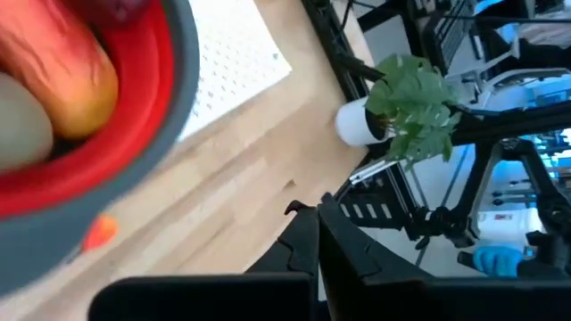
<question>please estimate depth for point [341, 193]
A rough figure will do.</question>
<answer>about 61 cm</answer>
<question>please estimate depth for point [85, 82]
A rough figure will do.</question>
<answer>about 16 cm</answer>
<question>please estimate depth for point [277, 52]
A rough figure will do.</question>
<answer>about 34 cm</answer>
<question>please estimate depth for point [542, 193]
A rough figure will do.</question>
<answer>about 61 cm</answer>
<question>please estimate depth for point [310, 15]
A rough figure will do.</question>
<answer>about 60 cm</answer>
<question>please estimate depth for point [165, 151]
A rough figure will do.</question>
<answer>about 16 cm</answer>
